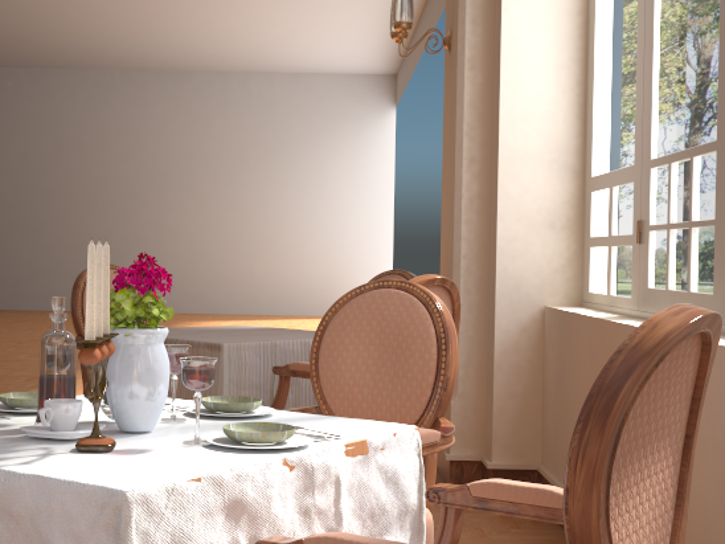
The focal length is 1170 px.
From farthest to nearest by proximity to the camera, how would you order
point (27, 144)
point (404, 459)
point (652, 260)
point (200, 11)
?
point (27, 144) → point (200, 11) → point (652, 260) → point (404, 459)

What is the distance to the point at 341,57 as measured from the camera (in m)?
17.8

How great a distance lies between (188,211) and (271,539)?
17945 millimetres

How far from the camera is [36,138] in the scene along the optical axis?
1915cm

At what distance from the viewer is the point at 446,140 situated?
5.34 metres

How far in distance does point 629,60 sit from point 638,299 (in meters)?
0.86

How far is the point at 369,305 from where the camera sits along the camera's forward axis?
2811 millimetres

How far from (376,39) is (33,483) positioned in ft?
49.4

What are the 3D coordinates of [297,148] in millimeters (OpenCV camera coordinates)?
(-1083, -2028, 19301)

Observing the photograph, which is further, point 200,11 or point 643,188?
point 200,11

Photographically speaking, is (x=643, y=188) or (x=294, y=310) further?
(x=294, y=310)

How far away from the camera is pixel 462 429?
4.96 m

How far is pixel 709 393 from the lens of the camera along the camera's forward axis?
9.01 feet

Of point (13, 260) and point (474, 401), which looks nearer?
point (474, 401)

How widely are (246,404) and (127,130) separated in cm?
1759

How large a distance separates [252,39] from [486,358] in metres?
12.1

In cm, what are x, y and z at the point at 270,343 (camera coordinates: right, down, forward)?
(-33, 25, 415)

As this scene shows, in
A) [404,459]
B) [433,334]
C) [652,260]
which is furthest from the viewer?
[652,260]

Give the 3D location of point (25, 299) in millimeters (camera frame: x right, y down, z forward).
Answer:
(-5565, 459, 19172)

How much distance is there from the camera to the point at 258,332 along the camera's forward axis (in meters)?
4.59

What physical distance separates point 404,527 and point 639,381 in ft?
2.67

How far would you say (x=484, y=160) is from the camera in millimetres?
4948

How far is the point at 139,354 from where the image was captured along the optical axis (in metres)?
1.93
